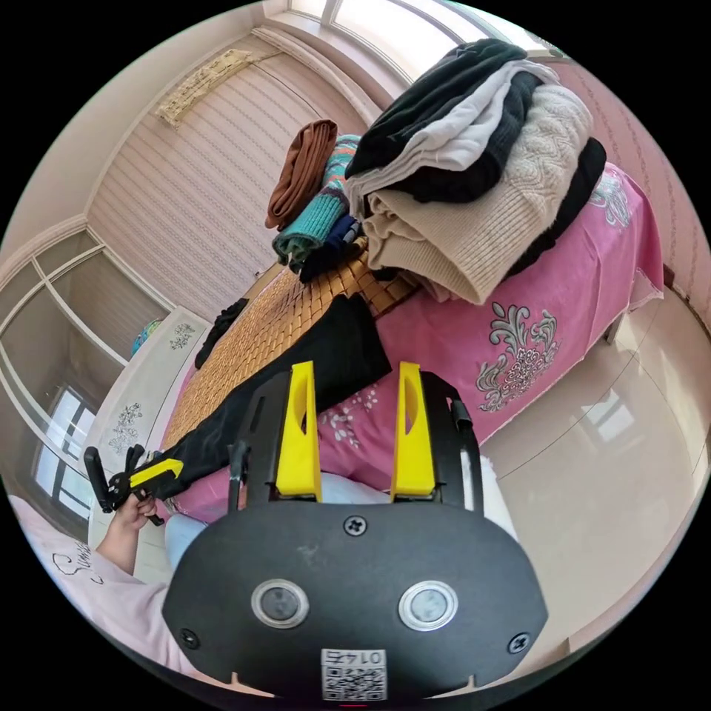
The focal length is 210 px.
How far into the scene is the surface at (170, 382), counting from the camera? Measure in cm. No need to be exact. Close to 126 centimeters.
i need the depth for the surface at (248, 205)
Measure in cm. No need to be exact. Approximately 135 centimeters.
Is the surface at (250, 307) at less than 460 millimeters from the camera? No.
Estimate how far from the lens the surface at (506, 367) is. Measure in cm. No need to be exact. I'd estimate 17 centimeters.
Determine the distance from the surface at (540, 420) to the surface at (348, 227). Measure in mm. Just about 657 millimeters.
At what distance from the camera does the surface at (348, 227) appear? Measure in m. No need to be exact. It's roughly 0.34 meters from the lens.
